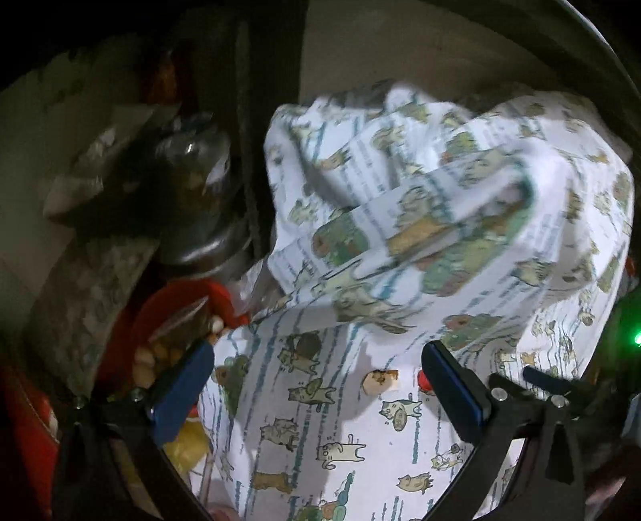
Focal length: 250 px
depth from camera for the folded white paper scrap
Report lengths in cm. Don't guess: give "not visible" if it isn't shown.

not visible

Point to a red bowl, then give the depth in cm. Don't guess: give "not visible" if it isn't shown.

(160, 305), 38.8 cm

